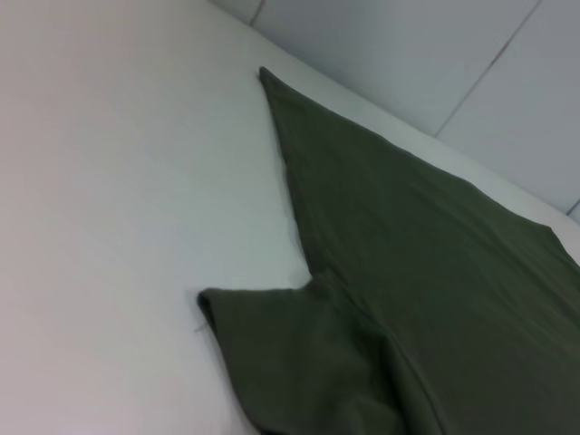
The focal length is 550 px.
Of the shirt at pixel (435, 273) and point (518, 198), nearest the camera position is the shirt at pixel (435, 273).
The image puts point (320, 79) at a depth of 86.8 centimeters.
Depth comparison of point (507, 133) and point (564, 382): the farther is point (507, 133).
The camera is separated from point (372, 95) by 96.6 centimeters.
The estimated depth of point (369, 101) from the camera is 95.4 centimeters.
